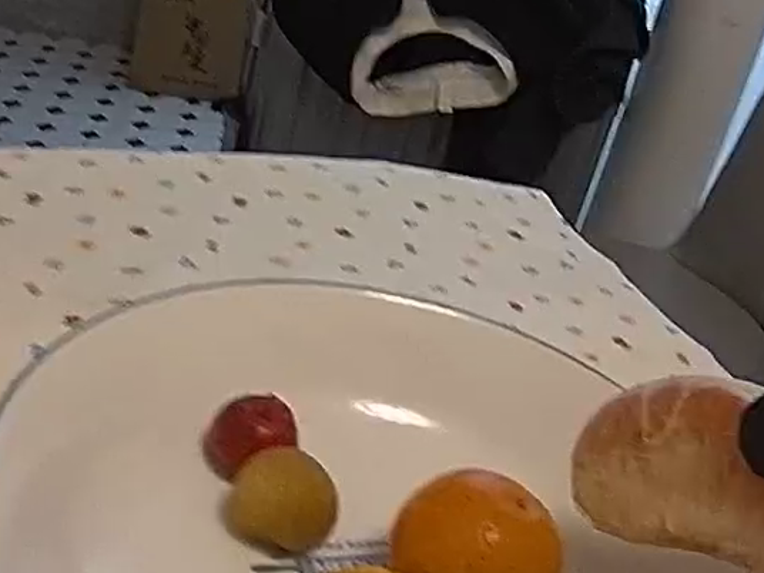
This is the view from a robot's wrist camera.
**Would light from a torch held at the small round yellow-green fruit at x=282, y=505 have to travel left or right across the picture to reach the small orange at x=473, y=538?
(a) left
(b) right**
b

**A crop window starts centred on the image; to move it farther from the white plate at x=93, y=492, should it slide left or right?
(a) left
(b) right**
b

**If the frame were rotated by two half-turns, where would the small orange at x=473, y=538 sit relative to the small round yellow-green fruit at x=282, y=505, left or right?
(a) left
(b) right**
b

